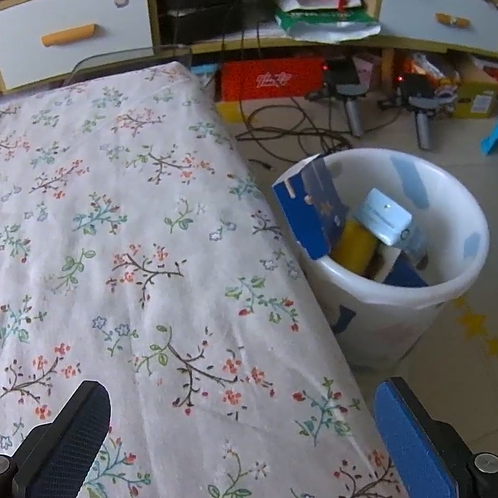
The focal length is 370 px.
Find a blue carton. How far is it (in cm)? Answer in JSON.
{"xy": [313, 209], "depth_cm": 30.7}
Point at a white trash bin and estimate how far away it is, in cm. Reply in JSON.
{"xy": [378, 321], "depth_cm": 31.6}
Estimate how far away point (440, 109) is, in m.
0.924
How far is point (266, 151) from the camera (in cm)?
78.2
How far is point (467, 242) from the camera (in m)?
0.298
